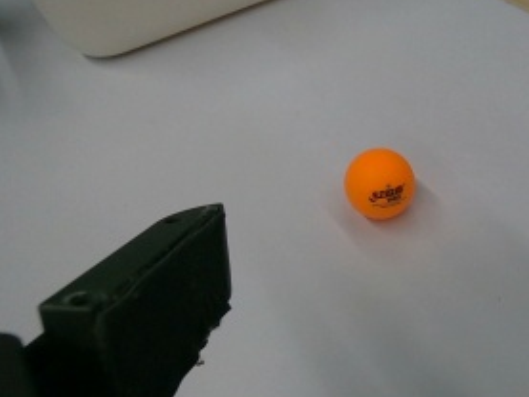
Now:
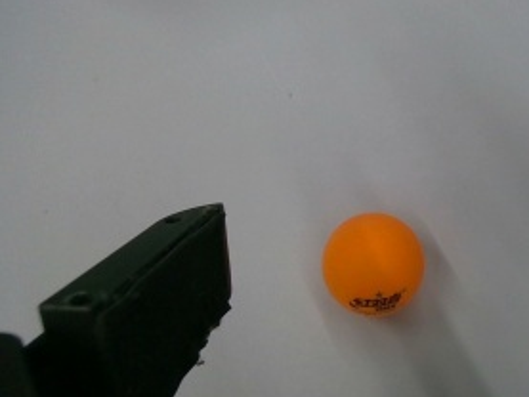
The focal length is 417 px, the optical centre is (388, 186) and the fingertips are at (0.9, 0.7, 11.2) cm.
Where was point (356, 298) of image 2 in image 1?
[373, 192]
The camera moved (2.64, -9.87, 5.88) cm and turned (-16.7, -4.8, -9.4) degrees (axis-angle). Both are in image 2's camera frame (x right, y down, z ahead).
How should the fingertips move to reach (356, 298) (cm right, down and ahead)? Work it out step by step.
In image 1: (373, 192)
Lens distortion: small
Corrected for the turn = (373, 192) rotated by (16.7, 4.8, 9.4) degrees = (418, 68)
Parallax in y = 68 - 298 = -230 px
Pixels from centre = 68 - 186 = -118 px
Depth = (focal length × move down - pixels from centre × move ahead) / parallax = (417 × (-9.87) - (-118) × 5.88) / (-230) = (-4115.79 - (-693.84)) / (-230) = -3421.95 / (-230) = 14.9 cm
Right of the camera = (x - centre x) × depth / focal length = (356 - 388) × 14.9 / 417 = -1.1 cm
Down from the camera = (y - centre y) × depth / focal length = (298 - 186) × 14.9 / 417 = 4.0 cm
From the fingertips = (right, down, depth) - fingertips = (-1.1, 4.0, 14.9) - (0.9, 0.7, 11.2) = (-2.0, 3.3, 3.7) cm
Between the fingers? no
